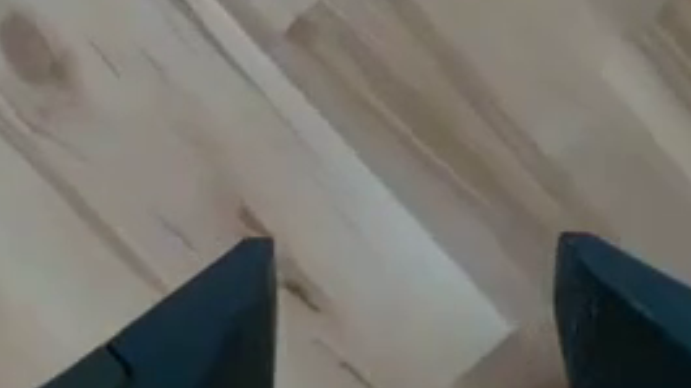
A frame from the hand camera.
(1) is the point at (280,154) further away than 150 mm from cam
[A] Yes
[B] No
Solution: A
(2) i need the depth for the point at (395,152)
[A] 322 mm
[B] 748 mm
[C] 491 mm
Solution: A
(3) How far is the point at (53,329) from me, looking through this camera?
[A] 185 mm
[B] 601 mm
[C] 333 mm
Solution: C
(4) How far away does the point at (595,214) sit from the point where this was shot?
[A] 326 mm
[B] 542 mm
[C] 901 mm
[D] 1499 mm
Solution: A
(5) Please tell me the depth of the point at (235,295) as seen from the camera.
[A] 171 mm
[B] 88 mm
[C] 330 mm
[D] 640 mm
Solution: B
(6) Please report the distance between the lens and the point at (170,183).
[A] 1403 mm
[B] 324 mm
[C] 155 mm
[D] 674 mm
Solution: B
